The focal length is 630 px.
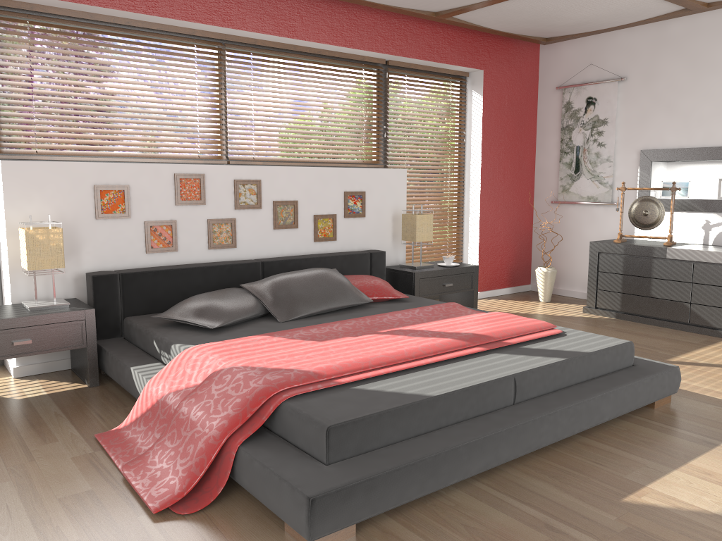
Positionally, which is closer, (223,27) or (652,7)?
(223,27)

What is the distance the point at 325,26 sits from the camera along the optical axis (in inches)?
181

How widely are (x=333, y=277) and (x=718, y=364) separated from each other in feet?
7.84

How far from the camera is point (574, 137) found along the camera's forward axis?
19.2 ft

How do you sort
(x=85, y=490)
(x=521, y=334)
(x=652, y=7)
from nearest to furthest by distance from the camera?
1. (x=85, y=490)
2. (x=521, y=334)
3. (x=652, y=7)

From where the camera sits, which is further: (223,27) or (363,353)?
(223,27)

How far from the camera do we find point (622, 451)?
254cm

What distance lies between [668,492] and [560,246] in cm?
410

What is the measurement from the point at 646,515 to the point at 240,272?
2772mm

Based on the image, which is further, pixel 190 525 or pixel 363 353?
pixel 363 353

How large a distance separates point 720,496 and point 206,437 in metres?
1.80

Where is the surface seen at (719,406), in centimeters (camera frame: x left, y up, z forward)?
(-175, -67, 306)

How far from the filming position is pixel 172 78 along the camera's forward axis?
4194mm

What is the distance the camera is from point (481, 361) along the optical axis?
107 inches

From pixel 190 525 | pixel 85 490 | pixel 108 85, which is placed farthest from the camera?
pixel 108 85

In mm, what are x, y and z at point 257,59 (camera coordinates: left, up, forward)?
(742, 1518, 4494)

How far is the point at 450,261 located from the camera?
16.5 ft

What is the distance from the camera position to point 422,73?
546 centimetres

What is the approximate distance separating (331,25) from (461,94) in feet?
5.38

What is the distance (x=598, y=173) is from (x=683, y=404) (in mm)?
3084

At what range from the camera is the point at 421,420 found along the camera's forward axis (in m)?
2.23

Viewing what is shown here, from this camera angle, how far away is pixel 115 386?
3.35 metres

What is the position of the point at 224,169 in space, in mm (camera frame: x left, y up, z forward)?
(901, 668, 4127)
